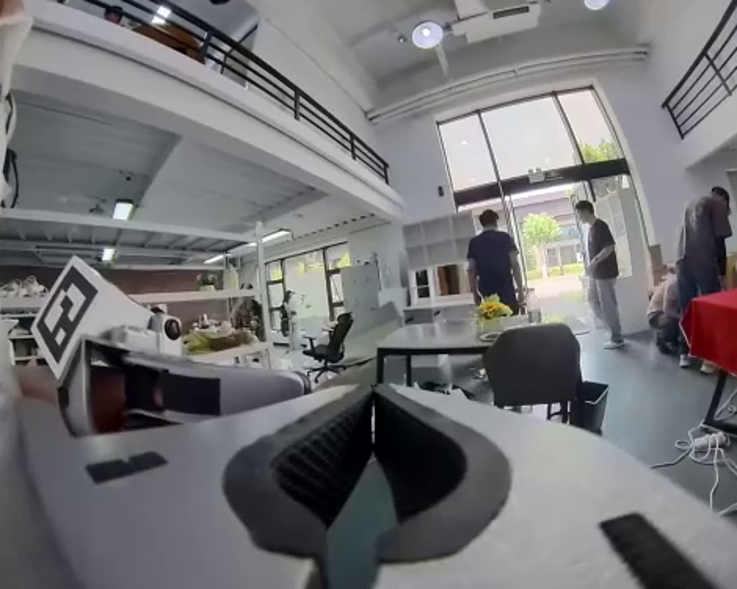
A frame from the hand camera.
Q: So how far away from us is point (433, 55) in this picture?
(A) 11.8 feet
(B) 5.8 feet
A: A
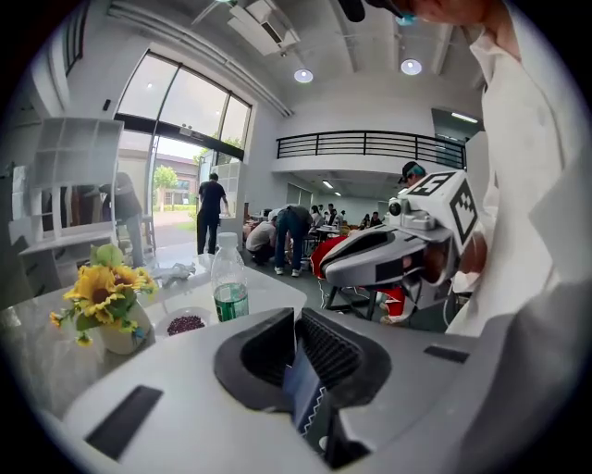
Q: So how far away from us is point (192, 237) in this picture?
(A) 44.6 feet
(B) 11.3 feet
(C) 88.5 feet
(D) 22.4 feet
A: B
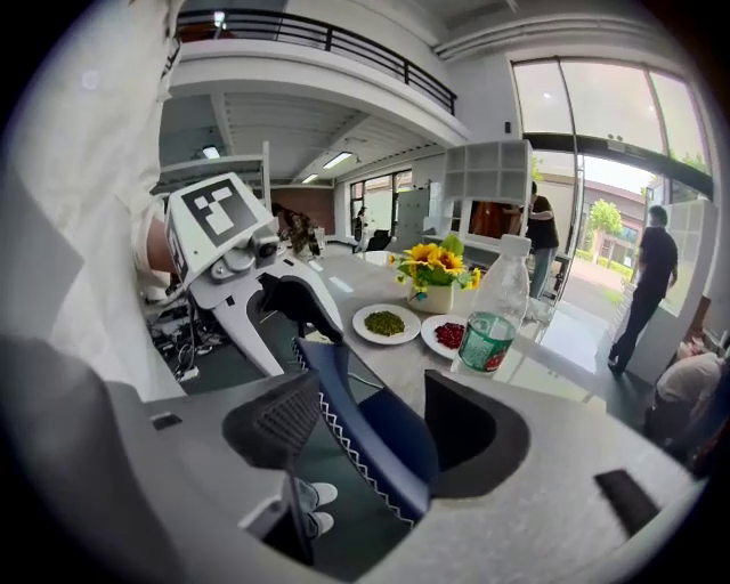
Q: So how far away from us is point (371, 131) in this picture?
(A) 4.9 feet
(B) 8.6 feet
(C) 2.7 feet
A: B
